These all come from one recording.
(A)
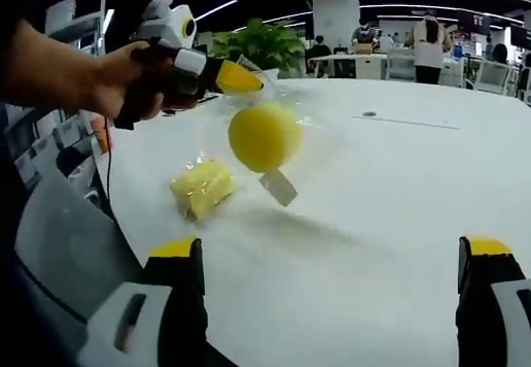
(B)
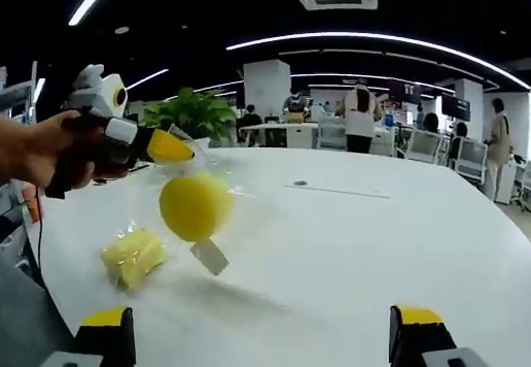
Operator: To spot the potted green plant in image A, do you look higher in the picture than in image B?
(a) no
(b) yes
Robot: (b)
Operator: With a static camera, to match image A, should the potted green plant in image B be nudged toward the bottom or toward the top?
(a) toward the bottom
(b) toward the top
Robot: (b)
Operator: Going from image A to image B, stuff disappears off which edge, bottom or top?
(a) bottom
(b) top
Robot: (a)
